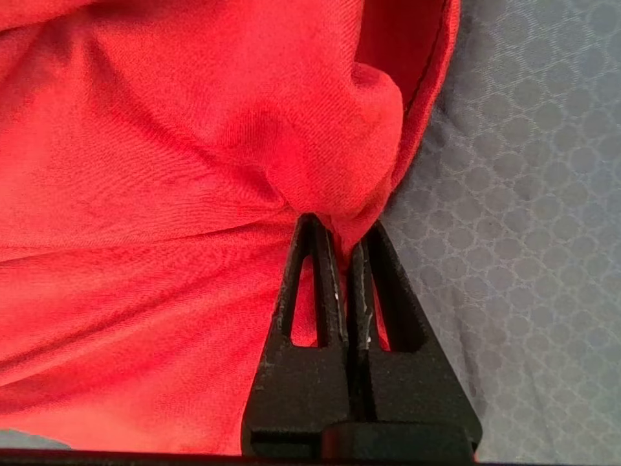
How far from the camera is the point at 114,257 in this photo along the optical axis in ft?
0.47

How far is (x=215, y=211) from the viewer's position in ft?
0.45

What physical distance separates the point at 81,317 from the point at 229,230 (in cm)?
6.7

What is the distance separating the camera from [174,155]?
5.28 inches

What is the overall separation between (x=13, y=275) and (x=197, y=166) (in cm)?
8.2

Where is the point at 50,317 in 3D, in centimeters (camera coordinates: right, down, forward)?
(-9.8, 3.2, 15.5)

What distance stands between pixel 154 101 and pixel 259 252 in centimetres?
5.8

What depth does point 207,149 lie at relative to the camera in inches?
5.22

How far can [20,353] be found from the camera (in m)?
0.16

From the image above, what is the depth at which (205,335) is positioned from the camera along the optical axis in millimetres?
154

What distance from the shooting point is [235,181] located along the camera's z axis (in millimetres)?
136

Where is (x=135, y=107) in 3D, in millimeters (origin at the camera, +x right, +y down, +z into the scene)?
(-54, -39, 128)

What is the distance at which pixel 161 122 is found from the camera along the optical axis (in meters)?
0.13

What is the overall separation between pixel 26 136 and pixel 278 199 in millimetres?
82

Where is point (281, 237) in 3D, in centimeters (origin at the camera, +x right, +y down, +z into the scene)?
(-1.0, 0.2, 14.2)

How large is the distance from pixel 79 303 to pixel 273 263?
7.4cm

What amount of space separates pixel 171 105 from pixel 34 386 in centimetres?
13.4

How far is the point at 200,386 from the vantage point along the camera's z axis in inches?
6.17
